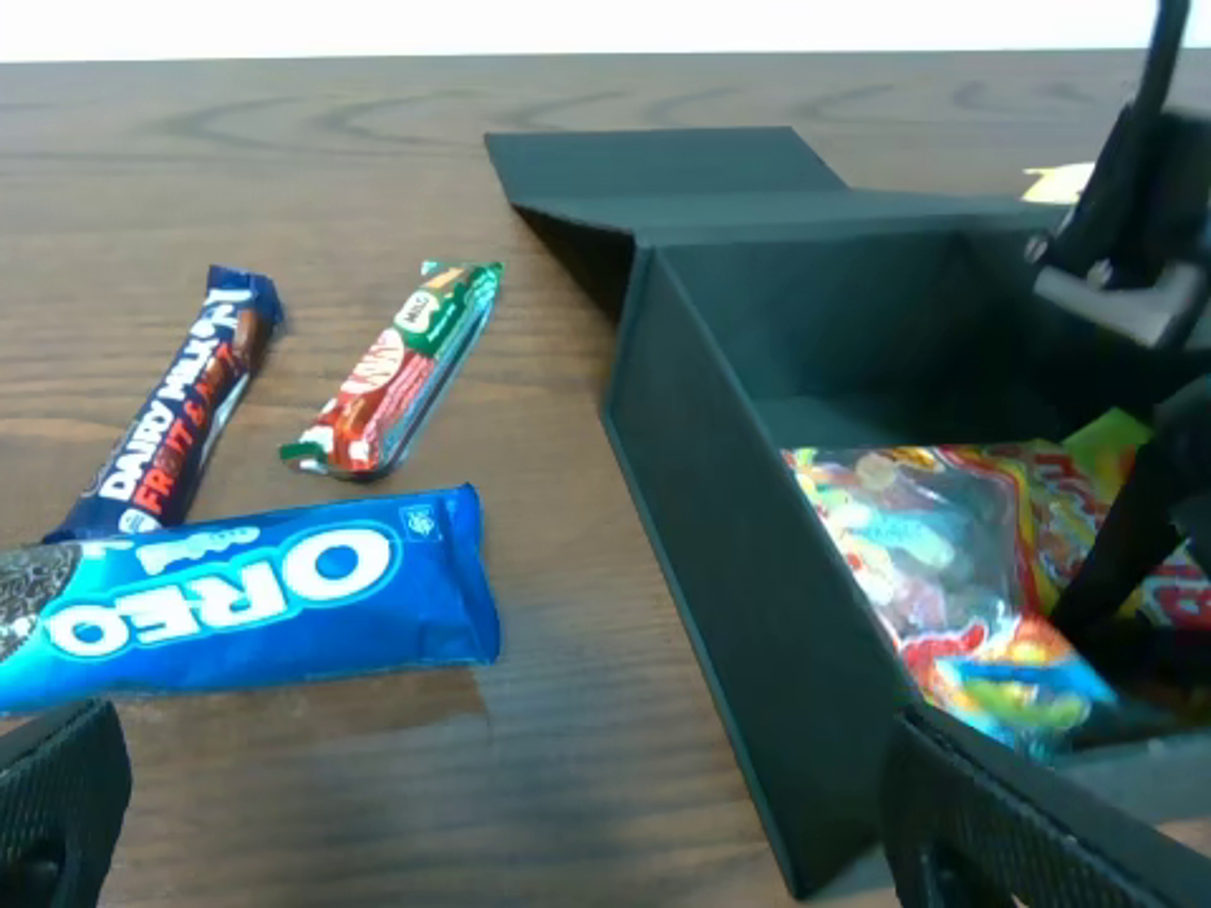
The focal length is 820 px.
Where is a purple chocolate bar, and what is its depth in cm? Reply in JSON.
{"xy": [177, 414], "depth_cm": 27.5}
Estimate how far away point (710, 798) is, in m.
0.224
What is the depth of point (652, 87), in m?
0.551
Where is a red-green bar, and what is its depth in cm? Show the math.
Location: (402, 372)
Edge pixels: (372, 347), (438, 398)
Size in pixels = sqrt((438 - 372)^2 + (398 - 347)^2) = 83 px
Real size: about 3.2 cm
Depth = focal length * real size / size in pixels = 820 * 3.2 / 83 = 31.6 cm
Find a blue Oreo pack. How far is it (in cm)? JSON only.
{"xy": [137, 606], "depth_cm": 20.8}
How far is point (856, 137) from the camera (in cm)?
52.1
